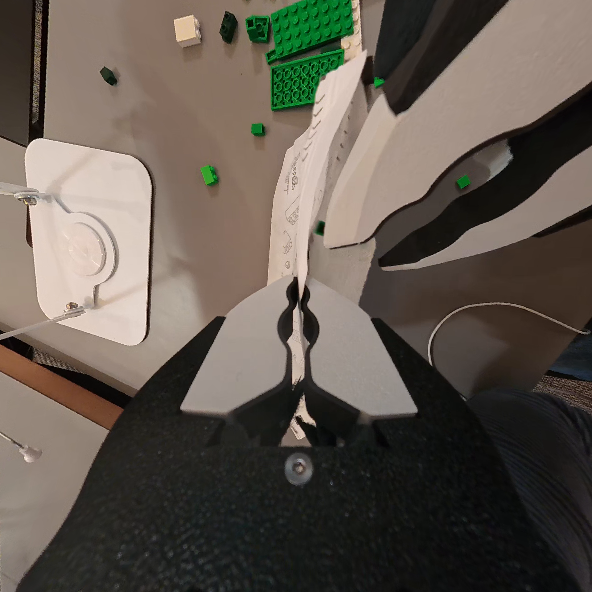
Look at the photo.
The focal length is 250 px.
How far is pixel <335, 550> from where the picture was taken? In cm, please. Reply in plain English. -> The distance between the camera and pixel <335, 550> comes out to 4.0 cm.
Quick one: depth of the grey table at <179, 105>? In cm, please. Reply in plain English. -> Looking through the camera, the grey table at <179, 105> is about 24.4 cm away.
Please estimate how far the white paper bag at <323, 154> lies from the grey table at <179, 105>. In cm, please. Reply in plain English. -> The real-world distance between the white paper bag at <323, 154> and the grey table at <179, 105> is approximately 22.2 cm.
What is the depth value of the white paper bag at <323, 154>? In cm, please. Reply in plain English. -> From the lens, the white paper bag at <323, 154> is about 11.0 cm away.
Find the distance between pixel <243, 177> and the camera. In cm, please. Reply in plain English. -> Measured from the camera, pixel <243, 177> is 24.8 cm away.
